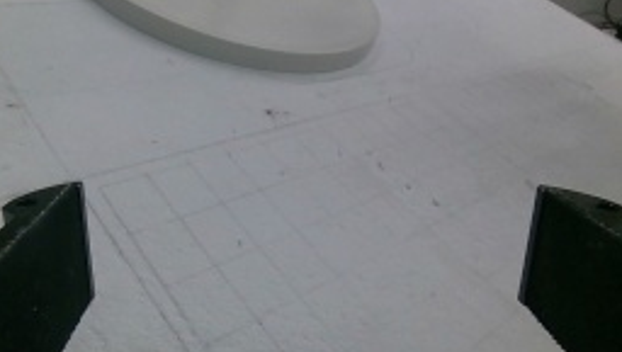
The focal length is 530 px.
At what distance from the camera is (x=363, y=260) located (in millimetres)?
207

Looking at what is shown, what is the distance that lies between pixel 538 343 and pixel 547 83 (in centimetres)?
28.9

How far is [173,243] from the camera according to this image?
17.7 cm

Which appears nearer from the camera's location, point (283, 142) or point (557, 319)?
point (557, 319)

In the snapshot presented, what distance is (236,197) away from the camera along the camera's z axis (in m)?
0.208

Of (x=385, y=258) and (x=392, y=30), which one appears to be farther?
(x=392, y=30)

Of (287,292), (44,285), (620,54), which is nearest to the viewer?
(44,285)

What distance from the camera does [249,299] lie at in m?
0.171

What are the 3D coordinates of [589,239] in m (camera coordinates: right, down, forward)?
(0.044, 0.010, 0.089)

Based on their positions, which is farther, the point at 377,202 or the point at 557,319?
the point at 377,202

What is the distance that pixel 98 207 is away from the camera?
0.580 ft

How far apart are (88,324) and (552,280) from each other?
117mm

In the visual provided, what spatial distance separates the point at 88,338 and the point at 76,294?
57mm

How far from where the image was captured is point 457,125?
0.326 metres

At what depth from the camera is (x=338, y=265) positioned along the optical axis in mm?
199

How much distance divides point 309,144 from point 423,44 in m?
0.196

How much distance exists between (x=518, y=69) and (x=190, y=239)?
13.81 inches

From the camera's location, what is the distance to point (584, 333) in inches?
3.50

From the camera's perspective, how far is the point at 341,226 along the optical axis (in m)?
0.217

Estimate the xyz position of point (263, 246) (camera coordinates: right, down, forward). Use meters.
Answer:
(-0.018, 0.026, 0.193)

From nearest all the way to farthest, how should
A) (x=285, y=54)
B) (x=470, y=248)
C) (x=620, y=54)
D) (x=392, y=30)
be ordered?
(x=470, y=248) → (x=285, y=54) → (x=392, y=30) → (x=620, y=54)

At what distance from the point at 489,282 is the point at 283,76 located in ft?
0.495

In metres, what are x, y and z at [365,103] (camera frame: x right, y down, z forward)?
(0.030, -0.041, 0.306)
